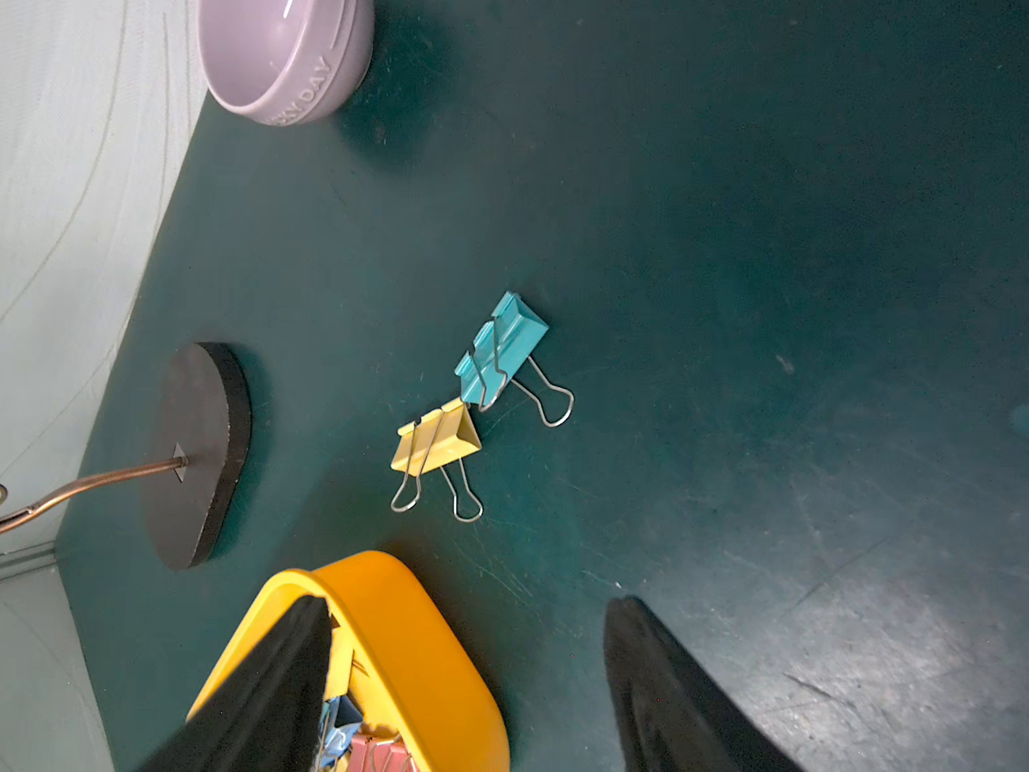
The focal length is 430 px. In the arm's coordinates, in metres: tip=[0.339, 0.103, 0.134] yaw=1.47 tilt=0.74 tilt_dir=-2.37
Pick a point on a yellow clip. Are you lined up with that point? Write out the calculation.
Yellow clip: pixel (455, 443)
Going straight down, the gripper lands at: (614, 496)
Offset right in the picture ~ -0.076 m
Offset up in the picture ~ 0.018 m
Picture right, in the arm's axes = (cos(yaw), sin(yaw)) = (cos(1.47), sin(1.47)) = (0.101, 0.995)
Picture up, in the arm's axes = (-sin(yaw), cos(yaw)) = (-0.995, 0.101)
Move = offset right * picture right + offset up * picture up = -0.076 * (0.101, 0.995) + 0.018 * (-0.995, 0.101) = (-0.026, -0.074) m
Target = tip + move = (0.339, 0.103) + (-0.026, -0.074) = (0.313, 0.029) m
Distance to move = sqrt((-0.026)**2 + (-0.074)**2) = 0.078 m
Lined up (within 0.02 m)? 0.078 >= 0.02, so no
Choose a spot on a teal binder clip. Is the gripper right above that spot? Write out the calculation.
Teal binder clip: pixel (510, 333)
Going straight down, the gripper lands at: (614, 496)
Offset right in the picture ~ -0.046 m
Offset up in the picture ~ 0.071 m
Picture right, in the arm's axes = (cos(yaw), sin(yaw)) = (cos(1.47), sin(1.47)) = (0.101, 0.995)
Picture up, in the arm's axes = (-sin(yaw), cos(yaw)) = (-0.995, 0.101)
Move = offset right * picture right + offset up * picture up = -0.046 * (0.101, 0.995) + 0.071 * (-0.995, 0.101) = (-0.075, -0.039) m
Target = tip + move = (0.339, 0.103) + (-0.075, -0.039) = (0.264, 0.064) m
Distance to move = sqrt((-0.075)**2 + (-0.039)**2) = 0.085 m
Lined up (within 0.02 m)? 0.085 >= 0.02, so no
